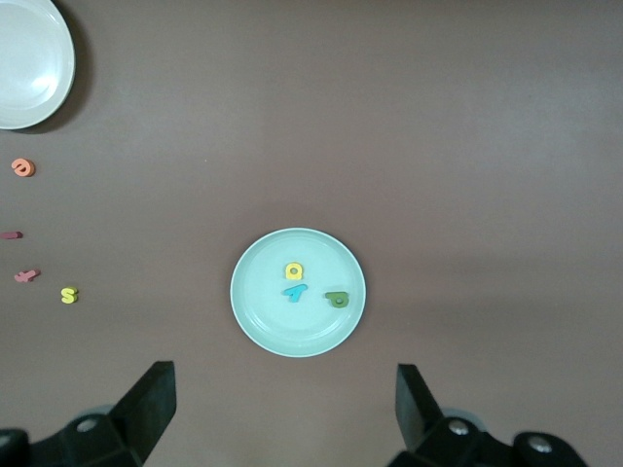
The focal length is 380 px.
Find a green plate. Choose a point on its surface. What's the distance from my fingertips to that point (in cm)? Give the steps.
Where the fingertips would meet: at (289, 372), depth ≈ 16.4 cm
Green plate: at (297, 292), depth ≈ 57.0 cm
Forward = object depth - fingertip depth = 57.0 - 16.4 = 40.6 cm
Right of the fingertips ≈ -1.4 cm
Down from the fingertips ≈ 2.7 cm
Total distance = √(forward² + right² + down²) = √(40.6² + (-1.4)² + 2.7²) = 40.7 cm
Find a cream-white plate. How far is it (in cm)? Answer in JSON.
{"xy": [37, 55], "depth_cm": 52.0}
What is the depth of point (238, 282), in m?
0.558
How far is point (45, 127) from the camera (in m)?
0.542
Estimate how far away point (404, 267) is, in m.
0.570
